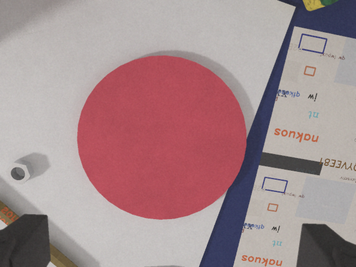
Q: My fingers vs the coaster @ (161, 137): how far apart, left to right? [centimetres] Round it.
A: 1 centimeter to the left
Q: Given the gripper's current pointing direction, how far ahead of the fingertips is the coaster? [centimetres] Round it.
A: 9 centimeters
